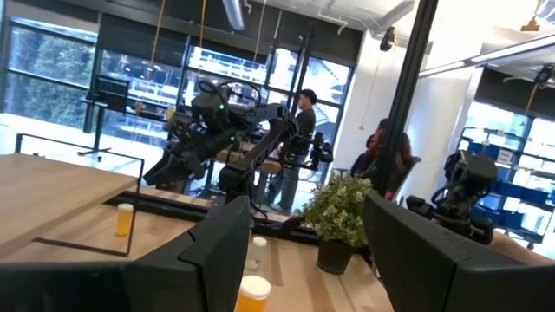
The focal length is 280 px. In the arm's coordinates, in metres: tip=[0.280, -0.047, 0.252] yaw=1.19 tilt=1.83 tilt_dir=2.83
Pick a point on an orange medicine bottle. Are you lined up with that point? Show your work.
Orange medicine bottle: at (255, 289)
Spot straight below the gripper: below the picture
Error right in the picture ≈ 0.003 m
Error up in the picture ≈ 0.262 m
Picture right, in the arm's axes = (cos(yaw), sin(yaw)) = (cos(1.19), sin(1.19)) = (0.372, 0.928)
Picture up, in the arm's axes = (-sin(yaw), cos(yaw)) = (-0.928, 0.372)
Move = error right × picture right + error up × picture up = 0.003 × (0.372, 0.928) + 0.262 × (-0.928, 0.372) = (-0.242, 0.100) m
Target = tip + move = (0.280, -0.047) + (-0.242, 0.100) = (0.038, 0.053) m
Distance to move = √((-0.242)² + 0.100²) = 0.262 m
Lined up (within 0.02 m)? 0.262 ≥ 0.02, so no
